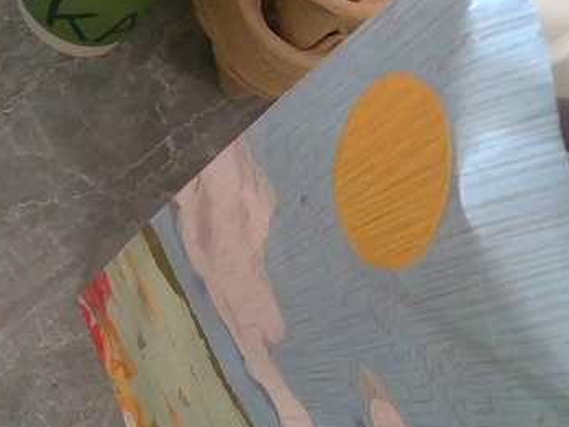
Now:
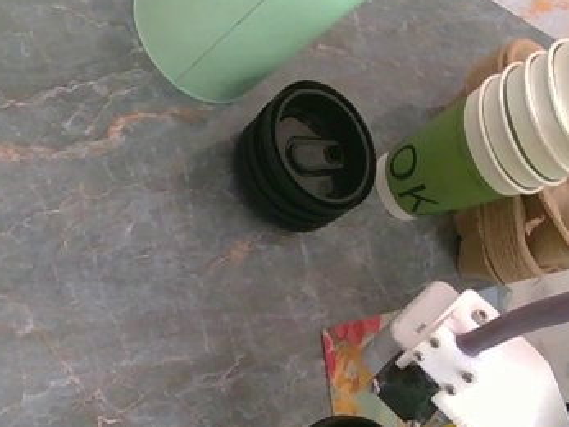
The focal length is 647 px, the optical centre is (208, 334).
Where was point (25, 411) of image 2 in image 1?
out of view
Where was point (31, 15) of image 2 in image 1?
out of view
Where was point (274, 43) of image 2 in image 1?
out of view
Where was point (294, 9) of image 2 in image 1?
out of view
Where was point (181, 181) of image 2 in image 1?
out of view
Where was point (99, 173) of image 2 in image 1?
out of view
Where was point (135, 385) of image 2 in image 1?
out of view
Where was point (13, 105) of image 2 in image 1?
out of view
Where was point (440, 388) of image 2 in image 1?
out of view
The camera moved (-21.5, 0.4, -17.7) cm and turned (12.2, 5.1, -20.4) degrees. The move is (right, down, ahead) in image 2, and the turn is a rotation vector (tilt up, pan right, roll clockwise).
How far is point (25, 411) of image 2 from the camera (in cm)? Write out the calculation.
Same point in image 1: out of view, so can't triangulate
Estimated depth ≈ 34.7 cm
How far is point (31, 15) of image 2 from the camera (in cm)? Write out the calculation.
Same point in image 1: out of view, so can't triangulate
Estimated depth ≈ 38.8 cm
